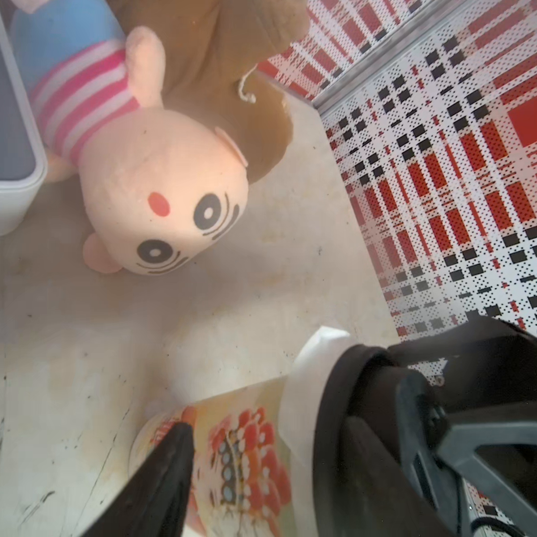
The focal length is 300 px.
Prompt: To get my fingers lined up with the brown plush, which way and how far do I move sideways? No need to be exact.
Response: From here, 4 centimeters to the left.

